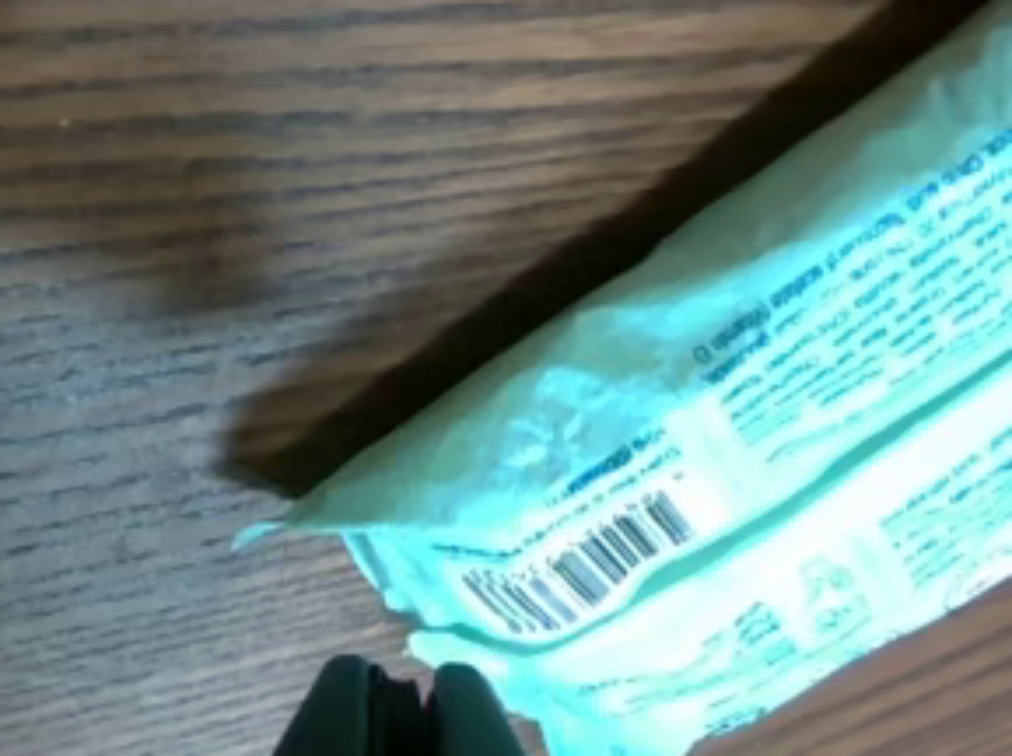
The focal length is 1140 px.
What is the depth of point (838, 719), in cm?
19.7
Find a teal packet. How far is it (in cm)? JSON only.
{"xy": [943, 330], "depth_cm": 10.9}
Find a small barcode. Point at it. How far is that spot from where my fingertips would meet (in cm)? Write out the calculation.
Where the fingertips would meet: pixel (387, 716), depth: about 9.5 cm
Small barcode: pixel (541, 596), depth: about 11.6 cm
Forward = object depth - fingertip depth = 11.6 - 9.5 = 2.1 cm
Right of the fingertips: about 1.5 cm
Down from the fingertips: about -0.5 cm
Total distance = sqrt(forward^2 + right^2 + down^2) = sqrt(2.1^2 + 1.5^2 + (-0.5)^2) = 2.6 cm
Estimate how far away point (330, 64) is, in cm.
9.9
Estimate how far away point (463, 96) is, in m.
0.105
